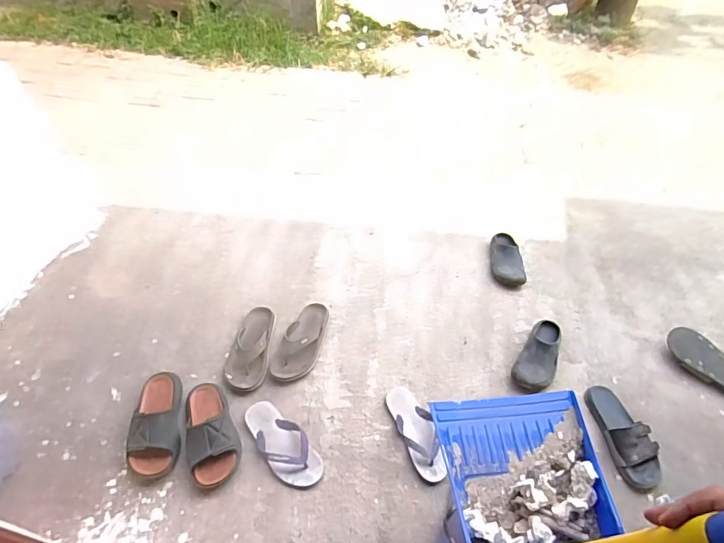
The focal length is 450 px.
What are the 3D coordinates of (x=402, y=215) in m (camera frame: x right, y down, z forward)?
(0.166, -0.224, 1.825)

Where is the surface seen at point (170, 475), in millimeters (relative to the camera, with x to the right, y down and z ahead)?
(-417, 449, 1029)

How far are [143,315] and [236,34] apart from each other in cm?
171.7

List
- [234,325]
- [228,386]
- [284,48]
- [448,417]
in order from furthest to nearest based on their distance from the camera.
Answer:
1. [284,48]
2. [234,325]
3. [228,386]
4. [448,417]

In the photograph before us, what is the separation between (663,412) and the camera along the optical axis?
1136 millimetres

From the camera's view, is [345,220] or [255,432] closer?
[255,432]

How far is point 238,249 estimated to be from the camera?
153.8cm

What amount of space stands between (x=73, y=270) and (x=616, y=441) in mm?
1595

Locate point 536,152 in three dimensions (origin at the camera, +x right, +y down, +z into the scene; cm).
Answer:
(78.1, -53.1, 197.3)

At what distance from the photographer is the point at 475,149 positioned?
206.0 centimetres

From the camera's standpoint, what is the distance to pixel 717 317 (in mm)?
1397

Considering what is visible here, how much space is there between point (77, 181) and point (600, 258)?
178.0 centimetres

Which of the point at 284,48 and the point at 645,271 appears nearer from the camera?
the point at 645,271

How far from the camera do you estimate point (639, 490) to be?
1.000 m

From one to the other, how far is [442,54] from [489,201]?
112.0cm

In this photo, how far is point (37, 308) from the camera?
1341 millimetres

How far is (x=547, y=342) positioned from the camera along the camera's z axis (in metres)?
1.205

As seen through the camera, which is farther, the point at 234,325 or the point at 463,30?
the point at 463,30

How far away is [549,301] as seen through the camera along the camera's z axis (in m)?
1.405

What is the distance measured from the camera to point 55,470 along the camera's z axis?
1.054 m

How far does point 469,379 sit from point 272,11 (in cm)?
215.8

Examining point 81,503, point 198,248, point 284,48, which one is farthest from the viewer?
point 284,48

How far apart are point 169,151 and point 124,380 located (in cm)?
96.0
